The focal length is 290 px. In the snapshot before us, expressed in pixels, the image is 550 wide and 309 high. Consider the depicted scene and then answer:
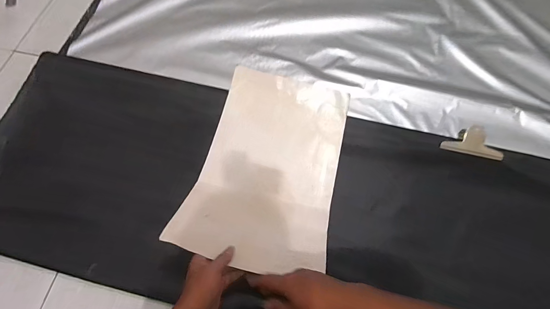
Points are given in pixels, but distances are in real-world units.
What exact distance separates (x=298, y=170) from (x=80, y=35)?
72.0 cm

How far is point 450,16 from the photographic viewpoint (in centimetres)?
89.4

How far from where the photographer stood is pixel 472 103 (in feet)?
2.47

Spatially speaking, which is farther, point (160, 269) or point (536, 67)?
point (536, 67)

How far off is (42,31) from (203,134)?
632 millimetres

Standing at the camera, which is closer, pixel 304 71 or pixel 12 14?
pixel 304 71

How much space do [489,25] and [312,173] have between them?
2.324 feet

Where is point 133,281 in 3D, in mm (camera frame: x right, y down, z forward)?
(-274, 246, 566)

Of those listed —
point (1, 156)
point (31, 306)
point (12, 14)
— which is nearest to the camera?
point (31, 306)

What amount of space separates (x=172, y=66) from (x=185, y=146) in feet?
0.90

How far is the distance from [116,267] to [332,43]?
2.486 ft

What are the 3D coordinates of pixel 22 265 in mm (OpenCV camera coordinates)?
(-513, 226, 595)

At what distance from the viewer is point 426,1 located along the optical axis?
34.97 inches

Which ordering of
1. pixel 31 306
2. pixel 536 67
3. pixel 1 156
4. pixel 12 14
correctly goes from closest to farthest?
1. pixel 31 306
2. pixel 1 156
3. pixel 536 67
4. pixel 12 14

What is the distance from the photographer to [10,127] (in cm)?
69.3

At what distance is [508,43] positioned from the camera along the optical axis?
802mm

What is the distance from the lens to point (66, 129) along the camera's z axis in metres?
0.70

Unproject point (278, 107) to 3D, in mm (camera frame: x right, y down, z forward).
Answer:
(10, -117, 729)

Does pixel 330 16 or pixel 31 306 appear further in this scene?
pixel 330 16

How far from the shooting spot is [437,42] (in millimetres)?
839

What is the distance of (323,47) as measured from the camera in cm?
82.1

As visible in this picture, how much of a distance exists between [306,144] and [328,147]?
2.08 inches

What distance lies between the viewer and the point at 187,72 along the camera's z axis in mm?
806
